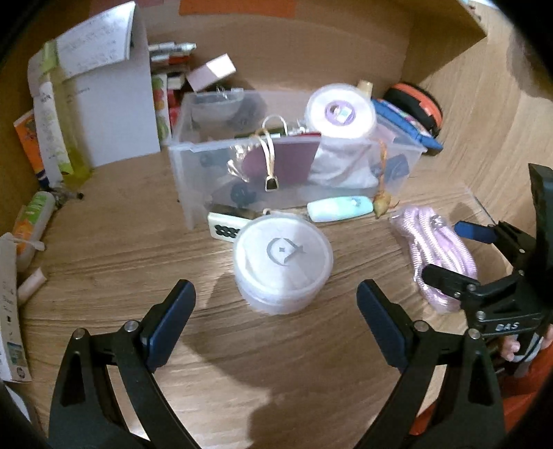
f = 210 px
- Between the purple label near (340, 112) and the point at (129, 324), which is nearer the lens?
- The point at (129, 324).
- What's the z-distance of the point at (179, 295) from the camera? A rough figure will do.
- Around 9 cm.
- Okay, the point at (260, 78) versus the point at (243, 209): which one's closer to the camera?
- The point at (243, 209).
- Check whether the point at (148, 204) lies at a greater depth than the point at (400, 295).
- Yes.
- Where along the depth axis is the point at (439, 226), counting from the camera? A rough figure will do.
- Around 17 cm.
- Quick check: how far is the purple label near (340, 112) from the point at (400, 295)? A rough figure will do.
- Around 17 cm.
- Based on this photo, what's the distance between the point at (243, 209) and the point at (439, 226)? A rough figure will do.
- Around 19 cm.
